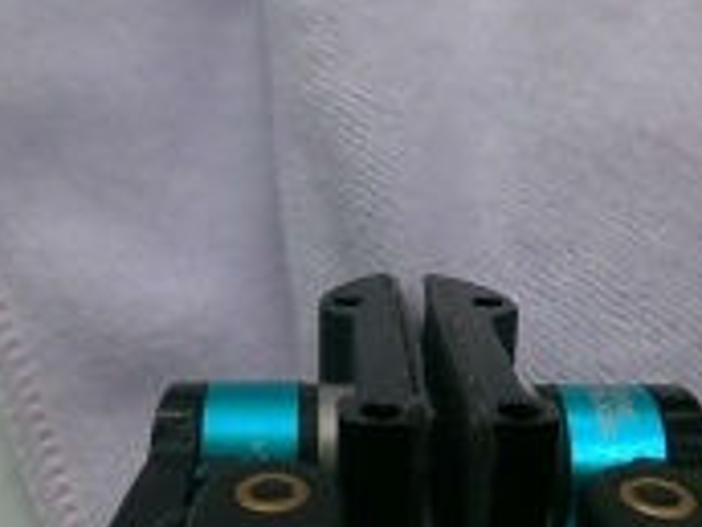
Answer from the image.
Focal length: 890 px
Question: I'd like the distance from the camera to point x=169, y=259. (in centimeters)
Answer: The depth is 12.1 cm.

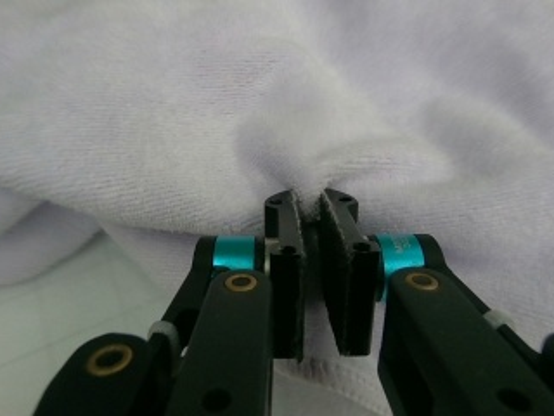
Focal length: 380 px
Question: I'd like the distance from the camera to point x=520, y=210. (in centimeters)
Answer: The depth is 11.4 cm.

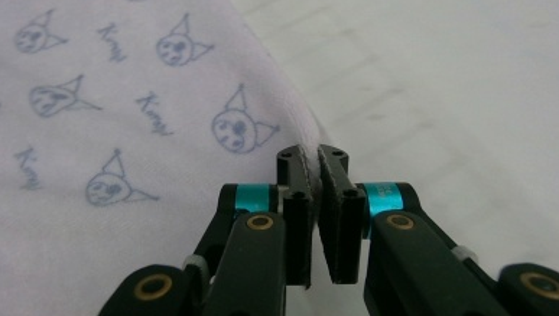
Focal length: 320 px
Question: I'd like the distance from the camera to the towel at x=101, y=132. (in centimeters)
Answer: The depth is 13.4 cm.

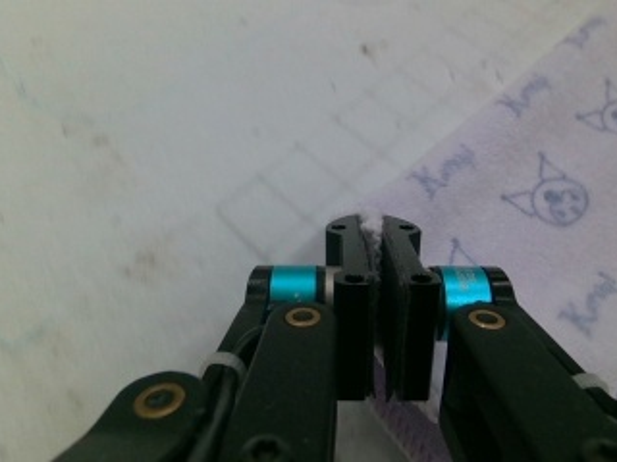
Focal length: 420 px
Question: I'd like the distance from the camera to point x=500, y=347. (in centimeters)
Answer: The depth is 6.3 cm.

